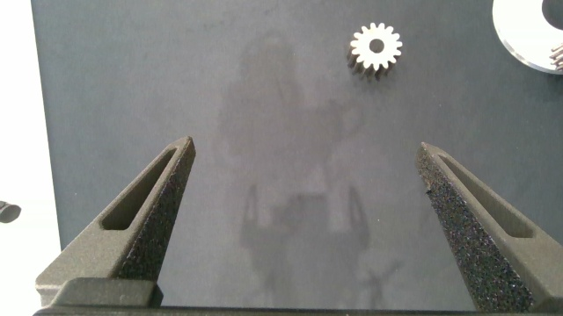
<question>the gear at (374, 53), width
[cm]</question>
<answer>Around 4.9 cm.</answer>
